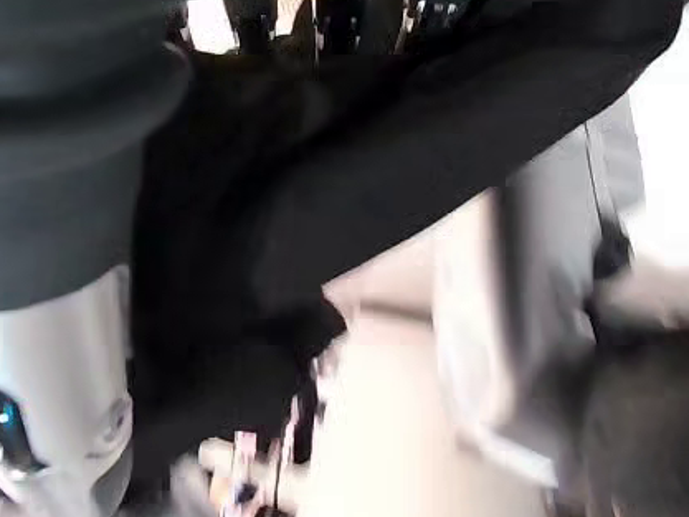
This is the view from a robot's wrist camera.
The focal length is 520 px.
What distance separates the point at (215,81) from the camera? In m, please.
0.090

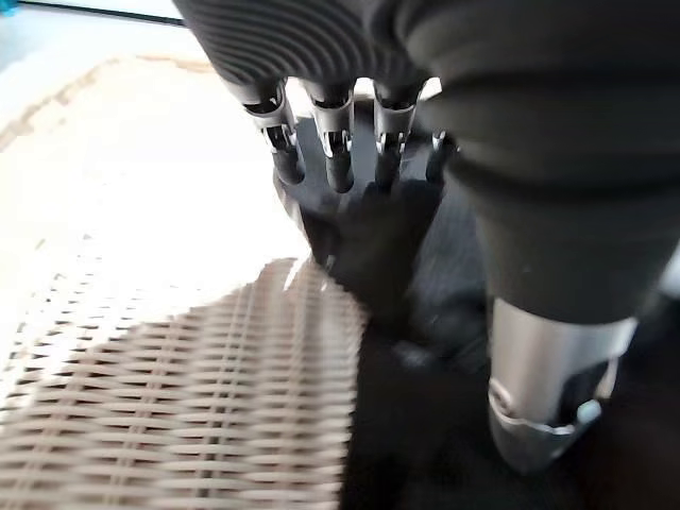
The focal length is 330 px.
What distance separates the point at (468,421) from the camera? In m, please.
0.141

